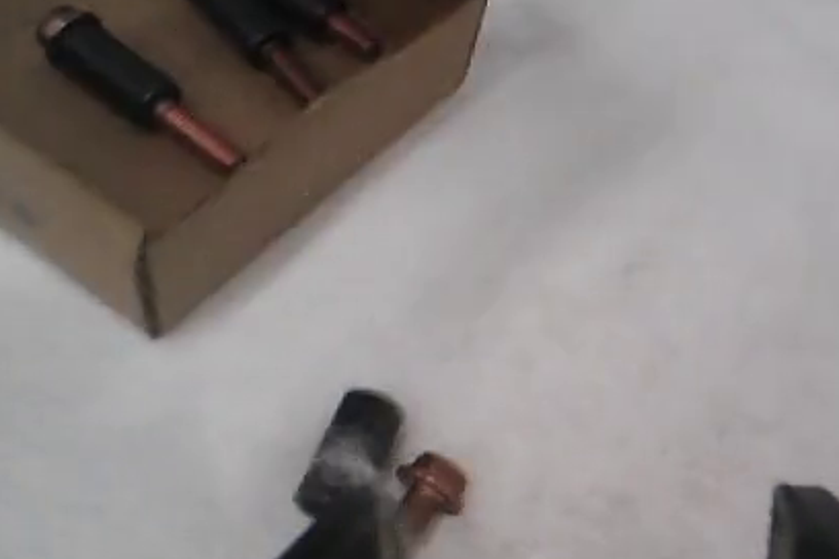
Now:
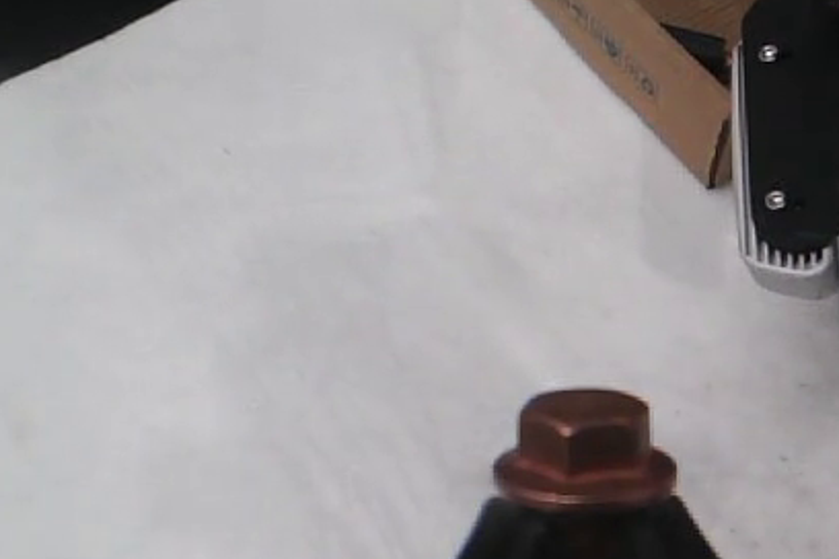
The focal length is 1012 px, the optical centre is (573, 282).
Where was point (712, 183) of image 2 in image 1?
[157, 330]
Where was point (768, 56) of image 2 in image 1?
moved
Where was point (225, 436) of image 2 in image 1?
out of view
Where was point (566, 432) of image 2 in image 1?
moved
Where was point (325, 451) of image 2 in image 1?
out of view
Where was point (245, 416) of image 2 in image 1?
out of view
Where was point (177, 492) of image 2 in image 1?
out of view
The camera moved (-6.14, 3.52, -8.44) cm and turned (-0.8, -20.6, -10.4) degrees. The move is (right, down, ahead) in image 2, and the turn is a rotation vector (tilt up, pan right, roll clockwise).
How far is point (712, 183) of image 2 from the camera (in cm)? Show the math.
In image 1: (157, 330)
Lens distortion: small
With the camera's turn undone = (157, 330) rotated by (0.8, 20.6, 10.4) degrees = (540, 274)
Disparity in x = 540 − 712 = -172 px
Pixels from centre = 540 − 573 = -33 px
Depth = (focal length × move right − pixels from centre × move ahead) / disparity = (1012 × (-6.14) − (-33) × (-8.44)) / (-172) = (-6213.68 − 278.52) / (-172) = -6492.2 / (-172) = 37.7 cm
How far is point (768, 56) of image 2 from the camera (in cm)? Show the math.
In image 1: it moved, so can't triangulate
Depth by eye ≈ 23.6 cm
